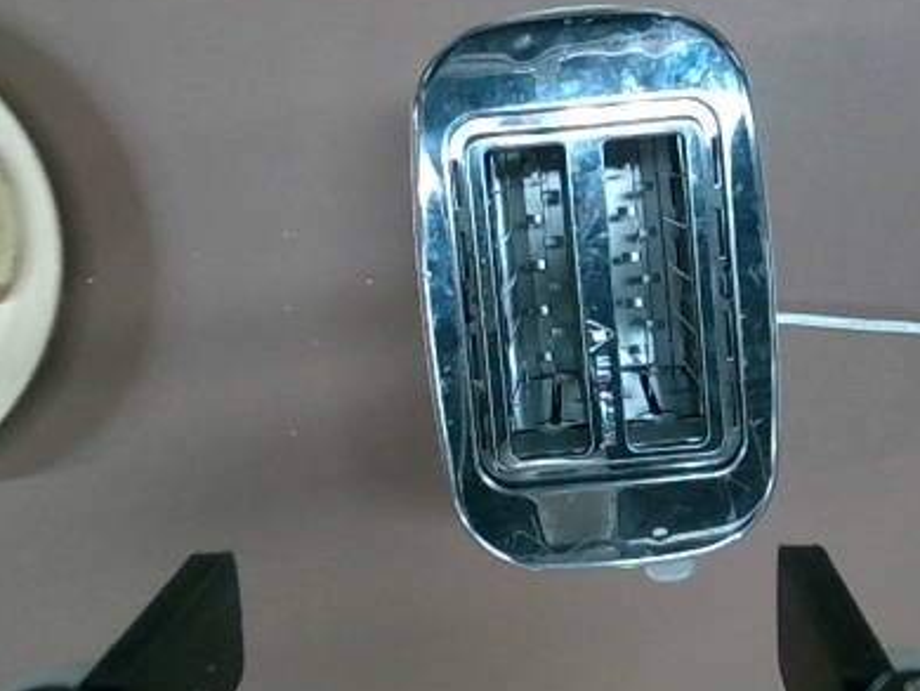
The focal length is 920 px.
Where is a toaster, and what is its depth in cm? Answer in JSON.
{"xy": [598, 286], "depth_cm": 39.9}
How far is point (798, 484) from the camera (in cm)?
58.6
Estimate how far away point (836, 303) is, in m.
0.578
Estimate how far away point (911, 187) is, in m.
0.573
